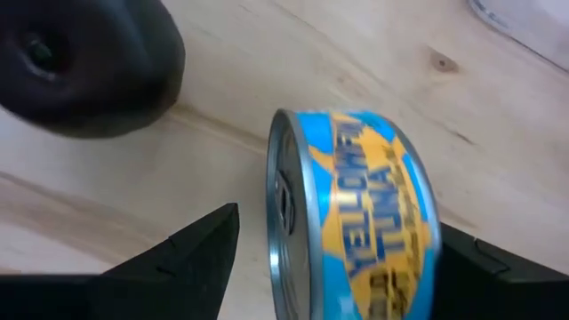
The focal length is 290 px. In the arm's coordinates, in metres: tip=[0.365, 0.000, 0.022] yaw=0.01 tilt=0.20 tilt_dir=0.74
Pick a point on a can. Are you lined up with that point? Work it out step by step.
Can: at (354, 229)
Spot straight below the gripper: (313, 212)
Error right in the picture: about 0.000 m
Error up in the picture: about 0.011 m, ignoring height (the point only appears below the landing spot because of the viewpoint)
Picture right, in the arm's axes = (cos(yaw), sin(yaw)) = (cos(0.01), sin(0.01)) = (1.000, 0.010)
Picture up, in the arm's axes = (-sin(yaw), cos(yaw)) = (-0.010, 1.000)
Move = error right * picture right + error up * picture up = 0.000 * (1.000, 0.010) + 0.011 * (-0.010, 1.000) = (0.000, 0.011) m
Target = tip + move = (0.365, 0.000) + (0.000, 0.011) = (0.365, 0.011) m
Distance to move = sqrt(0.000^2 + 0.011^2) = 0.011 m
Lined up (within 0.02 m)? 0.011 < 0.02, so yes
